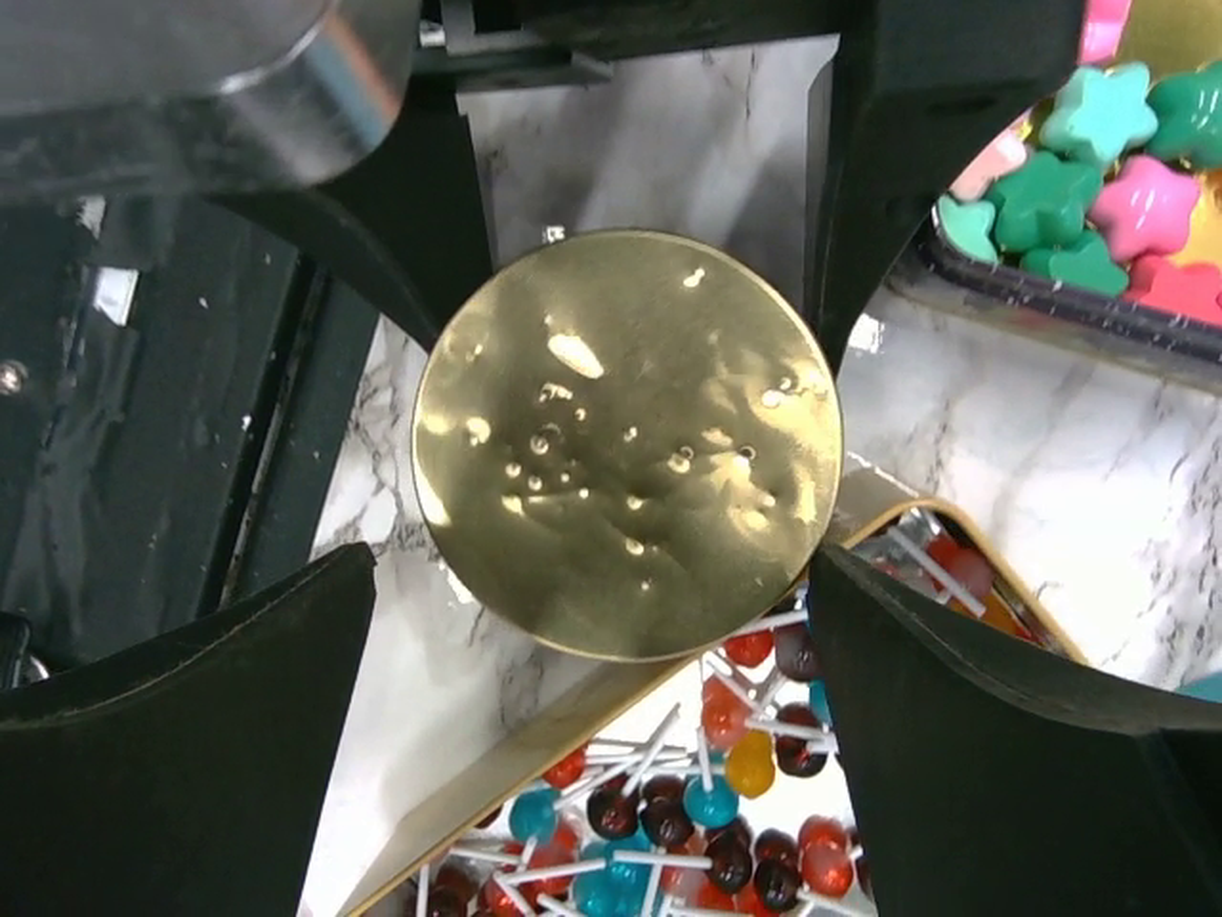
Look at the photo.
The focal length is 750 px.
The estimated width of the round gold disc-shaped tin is 3.1 in.
